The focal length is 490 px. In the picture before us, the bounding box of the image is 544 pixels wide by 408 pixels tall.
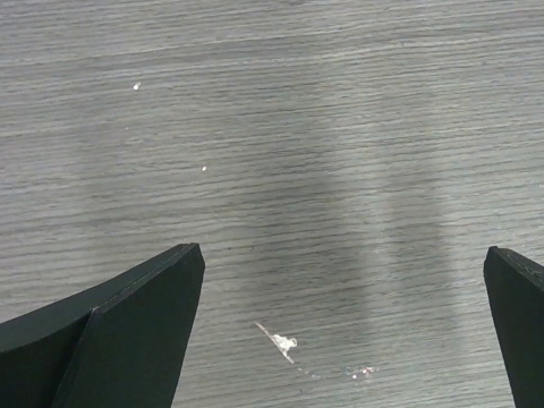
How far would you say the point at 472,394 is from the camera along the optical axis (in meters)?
0.21

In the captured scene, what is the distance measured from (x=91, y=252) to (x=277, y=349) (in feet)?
0.29

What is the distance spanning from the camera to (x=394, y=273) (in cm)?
21.0

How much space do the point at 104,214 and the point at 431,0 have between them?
0.17m

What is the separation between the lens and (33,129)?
225mm

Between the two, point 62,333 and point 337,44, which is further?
point 337,44

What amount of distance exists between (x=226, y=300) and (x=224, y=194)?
0.150ft

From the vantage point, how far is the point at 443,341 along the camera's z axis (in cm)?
20.8

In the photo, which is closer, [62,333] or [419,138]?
[62,333]

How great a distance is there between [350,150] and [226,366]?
0.11m

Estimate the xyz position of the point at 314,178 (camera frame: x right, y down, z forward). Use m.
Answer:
(0.019, -0.011, 0.214)

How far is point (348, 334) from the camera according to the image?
0.694 ft

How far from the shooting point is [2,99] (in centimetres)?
22.7

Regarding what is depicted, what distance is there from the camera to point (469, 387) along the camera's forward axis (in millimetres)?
206

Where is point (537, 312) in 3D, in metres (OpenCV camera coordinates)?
(0.059, 0.024, 0.102)

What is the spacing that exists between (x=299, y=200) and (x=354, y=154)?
1.22 inches

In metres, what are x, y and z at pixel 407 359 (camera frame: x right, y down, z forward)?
(0.060, 0.069, 0.209)

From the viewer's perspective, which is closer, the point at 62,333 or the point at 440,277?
the point at 62,333

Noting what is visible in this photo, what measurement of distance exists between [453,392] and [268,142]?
0.14m

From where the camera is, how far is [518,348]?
115mm

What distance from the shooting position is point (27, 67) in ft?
0.74
